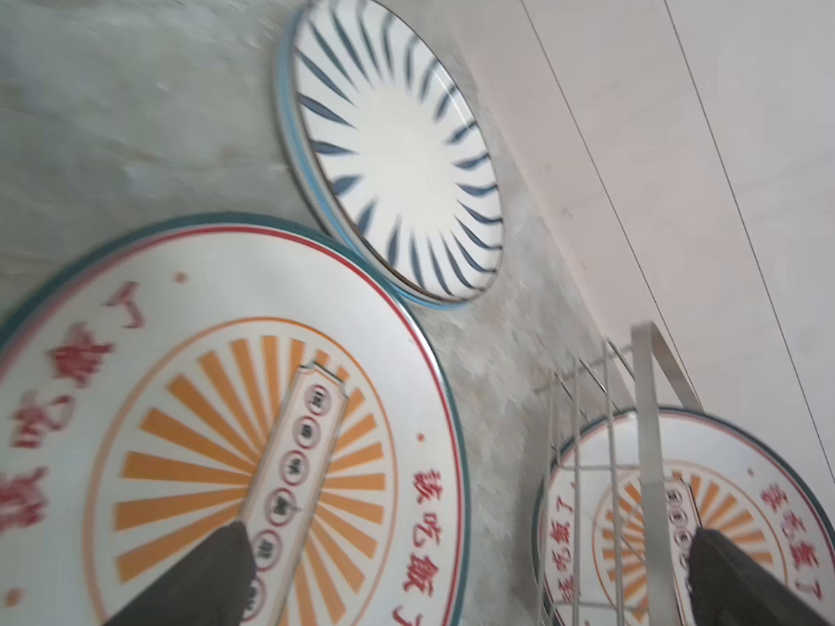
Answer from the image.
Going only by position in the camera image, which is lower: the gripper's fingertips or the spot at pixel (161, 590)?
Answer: the spot at pixel (161, 590)
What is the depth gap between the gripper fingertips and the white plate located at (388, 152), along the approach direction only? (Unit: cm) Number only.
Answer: 24.8
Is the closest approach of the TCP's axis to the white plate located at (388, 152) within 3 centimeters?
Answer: no
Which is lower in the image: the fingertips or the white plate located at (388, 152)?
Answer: the fingertips
